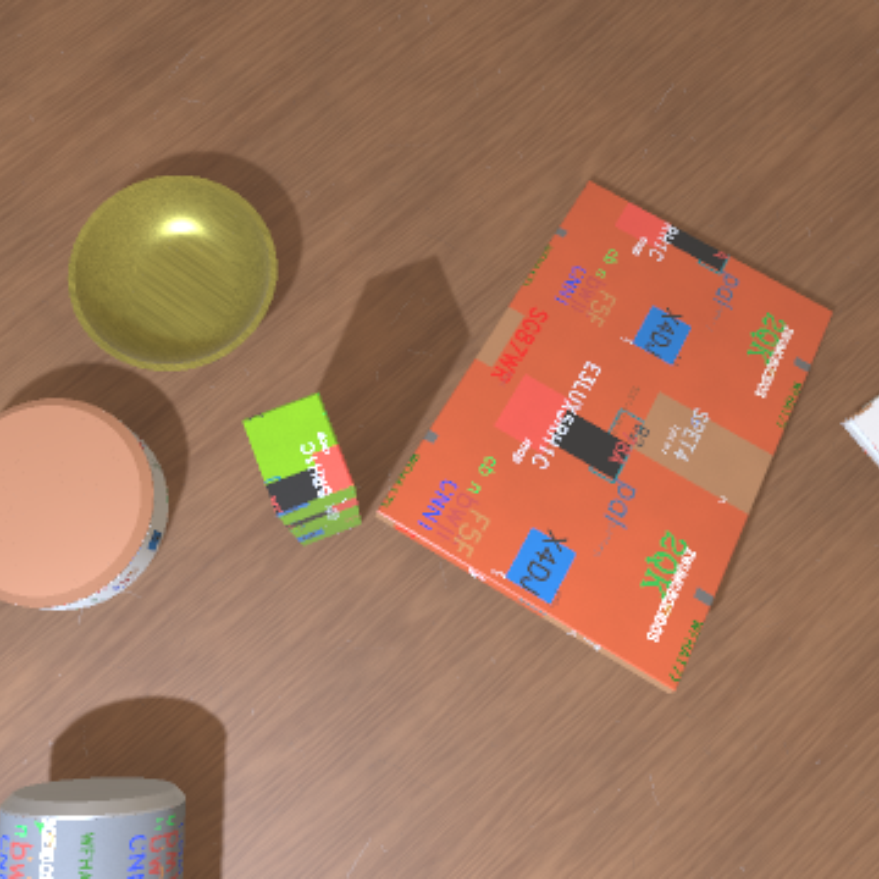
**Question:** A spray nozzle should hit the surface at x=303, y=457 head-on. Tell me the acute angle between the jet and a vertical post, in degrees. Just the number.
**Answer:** 0

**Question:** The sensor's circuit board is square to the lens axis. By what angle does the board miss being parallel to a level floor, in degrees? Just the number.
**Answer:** 13

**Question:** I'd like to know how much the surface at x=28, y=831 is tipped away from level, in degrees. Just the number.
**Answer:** 25

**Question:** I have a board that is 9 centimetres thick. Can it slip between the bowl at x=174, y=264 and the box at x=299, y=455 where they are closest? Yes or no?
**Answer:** no

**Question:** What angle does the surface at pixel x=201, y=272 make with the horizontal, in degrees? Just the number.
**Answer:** 0

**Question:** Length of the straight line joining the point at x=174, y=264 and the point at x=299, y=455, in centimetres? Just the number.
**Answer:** 16

